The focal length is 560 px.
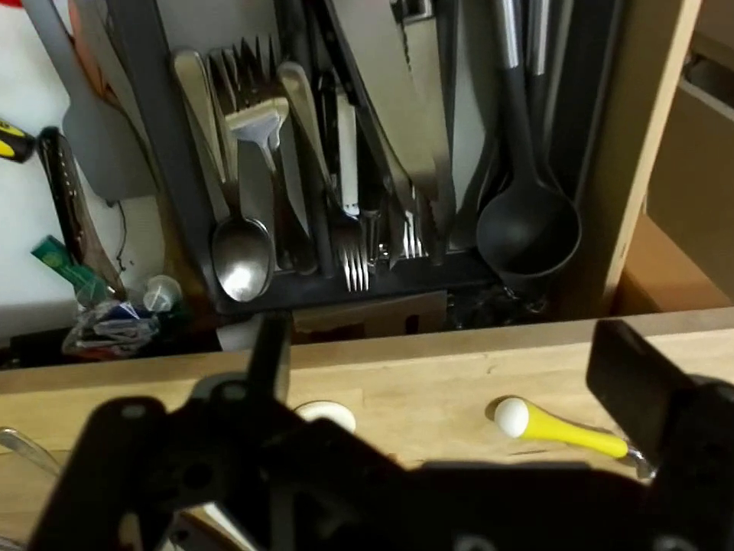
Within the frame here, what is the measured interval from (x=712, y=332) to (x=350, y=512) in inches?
14.98

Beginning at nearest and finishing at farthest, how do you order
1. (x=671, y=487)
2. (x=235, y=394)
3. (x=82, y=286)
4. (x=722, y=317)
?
(x=671, y=487) → (x=235, y=394) → (x=722, y=317) → (x=82, y=286)

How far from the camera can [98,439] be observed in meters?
0.10

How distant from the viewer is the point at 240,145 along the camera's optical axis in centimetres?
45.3

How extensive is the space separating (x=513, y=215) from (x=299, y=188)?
0.606 ft

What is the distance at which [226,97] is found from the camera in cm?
42.6

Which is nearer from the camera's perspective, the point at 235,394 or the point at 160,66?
the point at 235,394

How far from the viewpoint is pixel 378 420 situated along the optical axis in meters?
0.41

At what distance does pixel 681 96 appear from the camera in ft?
3.45

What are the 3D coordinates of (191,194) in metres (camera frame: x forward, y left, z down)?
(0.467, 0.149, -0.068)

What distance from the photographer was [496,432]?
0.43m

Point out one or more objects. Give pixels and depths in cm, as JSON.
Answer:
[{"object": "tabletop", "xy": [428, 382], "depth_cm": 39.0}, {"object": "drawer", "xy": [641, 115], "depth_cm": 40.9}]

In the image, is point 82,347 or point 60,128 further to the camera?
point 82,347

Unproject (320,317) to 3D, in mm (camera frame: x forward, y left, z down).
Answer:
(530, 44, 40)

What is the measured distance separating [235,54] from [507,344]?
0.942 ft

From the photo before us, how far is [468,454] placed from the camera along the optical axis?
0.45 metres

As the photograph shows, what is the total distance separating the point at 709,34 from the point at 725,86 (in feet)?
0.33

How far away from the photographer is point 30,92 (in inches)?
16.63
